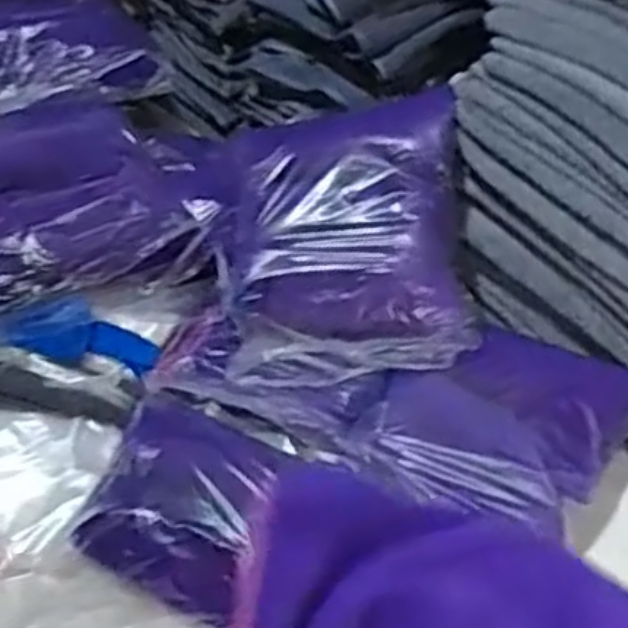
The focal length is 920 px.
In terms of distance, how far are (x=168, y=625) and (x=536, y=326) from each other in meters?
0.38

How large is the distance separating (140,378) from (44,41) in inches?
11.81

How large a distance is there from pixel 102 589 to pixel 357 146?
375 millimetres

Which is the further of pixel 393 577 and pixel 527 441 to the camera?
pixel 527 441

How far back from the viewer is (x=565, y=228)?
684 mm

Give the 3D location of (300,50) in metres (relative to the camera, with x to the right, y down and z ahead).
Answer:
(-0.012, -0.227, 0.806)

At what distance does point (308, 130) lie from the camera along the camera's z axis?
2.441 ft

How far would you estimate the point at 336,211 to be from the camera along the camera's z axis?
70.4 cm

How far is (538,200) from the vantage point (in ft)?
2.27

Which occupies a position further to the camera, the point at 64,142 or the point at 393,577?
the point at 64,142

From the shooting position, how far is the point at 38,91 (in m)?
0.76

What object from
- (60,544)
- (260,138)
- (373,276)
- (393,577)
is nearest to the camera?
(393,577)

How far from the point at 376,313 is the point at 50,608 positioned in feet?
1.02

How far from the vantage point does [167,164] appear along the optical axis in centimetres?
78.4

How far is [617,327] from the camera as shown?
68.8 cm

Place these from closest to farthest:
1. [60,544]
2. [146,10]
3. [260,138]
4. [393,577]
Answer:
1. [393,577]
2. [60,544]
3. [260,138]
4. [146,10]

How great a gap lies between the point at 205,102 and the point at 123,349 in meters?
0.33

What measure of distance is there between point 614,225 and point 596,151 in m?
0.05

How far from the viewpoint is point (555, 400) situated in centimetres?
65.0

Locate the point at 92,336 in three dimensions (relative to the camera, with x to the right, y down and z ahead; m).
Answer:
(-0.168, 0.017, 0.694)

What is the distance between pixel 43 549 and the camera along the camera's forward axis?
635mm

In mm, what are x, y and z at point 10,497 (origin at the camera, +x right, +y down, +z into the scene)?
(-213, 129, 639)

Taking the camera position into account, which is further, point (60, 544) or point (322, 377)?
point (322, 377)
